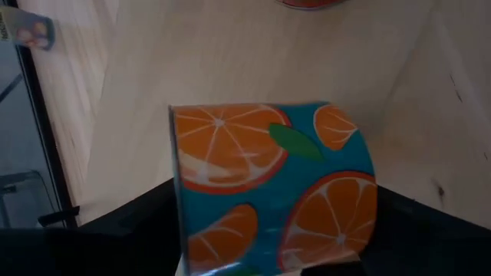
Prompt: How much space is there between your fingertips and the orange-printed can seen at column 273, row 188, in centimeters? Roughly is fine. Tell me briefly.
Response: Roughly 4 cm.

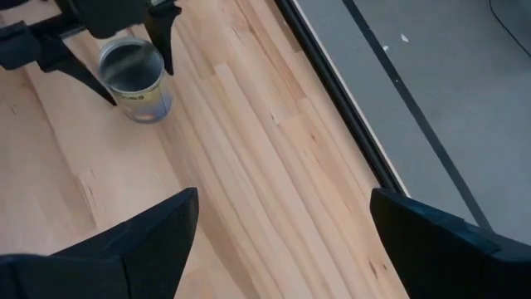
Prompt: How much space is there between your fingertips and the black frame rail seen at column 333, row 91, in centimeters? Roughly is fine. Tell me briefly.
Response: Roughly 37 cm.

